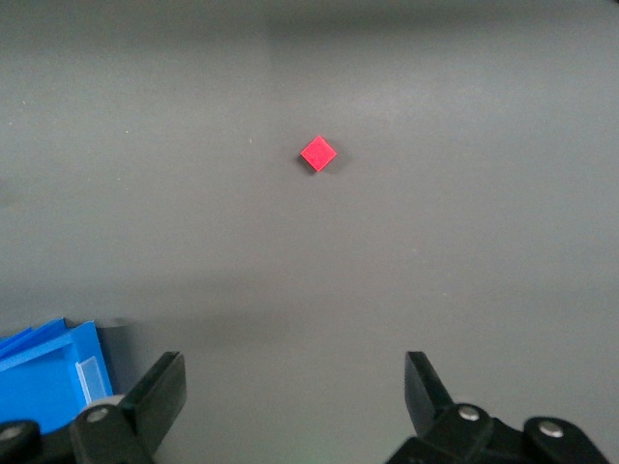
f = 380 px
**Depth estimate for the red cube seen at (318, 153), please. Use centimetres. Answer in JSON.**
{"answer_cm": 52.3}

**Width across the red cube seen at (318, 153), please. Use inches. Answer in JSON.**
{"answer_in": 1.6}

